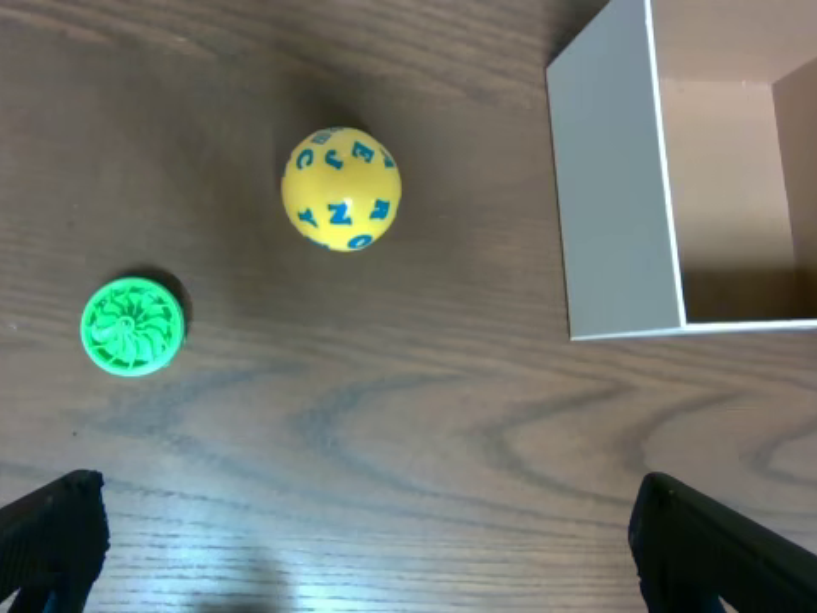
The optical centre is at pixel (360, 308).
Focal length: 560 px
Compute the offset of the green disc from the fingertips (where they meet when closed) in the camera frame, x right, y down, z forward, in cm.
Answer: (-11.9, -3.0, 19.2)
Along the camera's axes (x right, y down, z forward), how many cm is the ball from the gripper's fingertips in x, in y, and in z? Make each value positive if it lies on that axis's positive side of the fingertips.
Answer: (-0.9, -9.9, 18.0)
